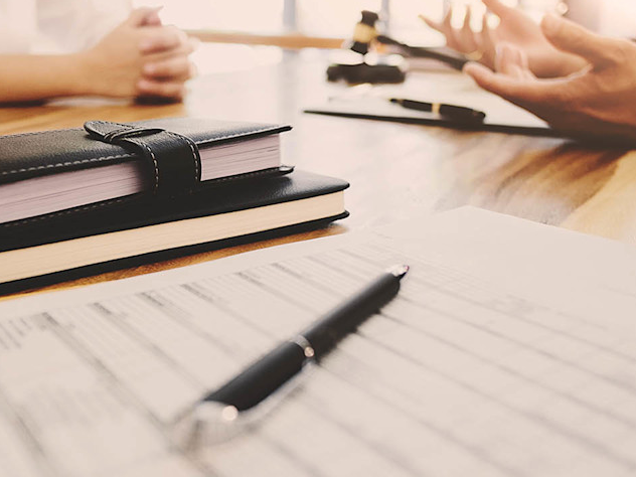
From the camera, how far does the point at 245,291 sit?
14.4 inches

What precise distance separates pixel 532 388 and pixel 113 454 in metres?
0.16

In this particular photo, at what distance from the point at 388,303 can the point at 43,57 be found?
3.00 feet

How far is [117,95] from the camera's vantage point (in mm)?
1077

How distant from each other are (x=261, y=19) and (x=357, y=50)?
2616mm

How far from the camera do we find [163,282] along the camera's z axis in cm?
37

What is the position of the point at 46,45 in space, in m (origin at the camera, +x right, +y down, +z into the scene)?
(-0.61, -0.43, 1.54)

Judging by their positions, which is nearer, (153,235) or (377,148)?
(153,235)

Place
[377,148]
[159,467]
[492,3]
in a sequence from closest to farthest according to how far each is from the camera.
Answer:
[159,467], [377,148], [492,3]

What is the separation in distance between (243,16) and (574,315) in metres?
3.85

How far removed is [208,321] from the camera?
325mm

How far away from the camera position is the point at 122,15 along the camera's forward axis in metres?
1.68

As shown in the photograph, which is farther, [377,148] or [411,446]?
[377,148]

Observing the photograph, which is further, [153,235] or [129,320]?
[153,235]

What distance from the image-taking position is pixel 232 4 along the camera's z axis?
3946mm

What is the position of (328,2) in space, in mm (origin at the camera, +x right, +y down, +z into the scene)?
(56, -1268, 3708)

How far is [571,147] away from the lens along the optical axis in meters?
0.86

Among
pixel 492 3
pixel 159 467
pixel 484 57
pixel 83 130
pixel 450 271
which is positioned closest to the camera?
pixel 159 467

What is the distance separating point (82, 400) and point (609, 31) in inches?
139

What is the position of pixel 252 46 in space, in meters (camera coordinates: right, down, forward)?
(-0.21, -0.62, 2.21)

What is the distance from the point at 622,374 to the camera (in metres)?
0.29

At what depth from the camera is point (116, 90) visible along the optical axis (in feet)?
3.53

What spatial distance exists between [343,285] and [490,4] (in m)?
0.92
